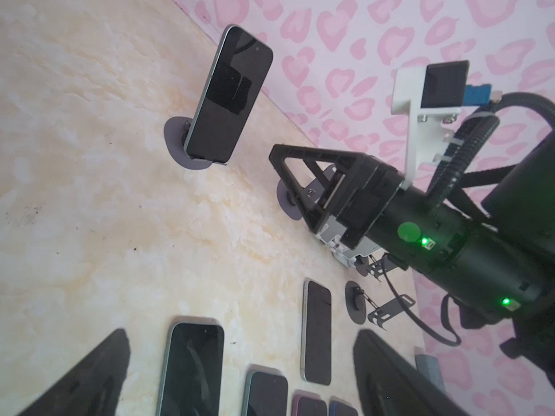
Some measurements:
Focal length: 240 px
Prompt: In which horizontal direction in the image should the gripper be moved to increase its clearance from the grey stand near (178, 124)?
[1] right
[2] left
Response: 1

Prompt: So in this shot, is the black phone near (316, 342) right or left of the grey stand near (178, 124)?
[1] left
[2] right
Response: 2

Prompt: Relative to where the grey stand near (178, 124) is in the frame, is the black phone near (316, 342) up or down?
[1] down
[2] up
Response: 1

